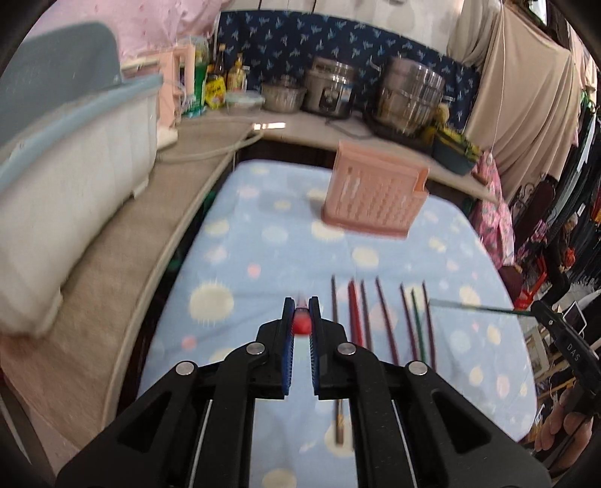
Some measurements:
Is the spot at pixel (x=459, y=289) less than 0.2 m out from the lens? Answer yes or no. No.
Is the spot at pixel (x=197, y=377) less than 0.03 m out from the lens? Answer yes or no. No.
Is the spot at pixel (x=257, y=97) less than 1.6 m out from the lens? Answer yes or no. Yes.
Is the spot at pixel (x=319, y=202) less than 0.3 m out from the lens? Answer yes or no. No.
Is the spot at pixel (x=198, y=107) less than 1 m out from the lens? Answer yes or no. Yes.
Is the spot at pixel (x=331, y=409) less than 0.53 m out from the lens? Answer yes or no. Yes.
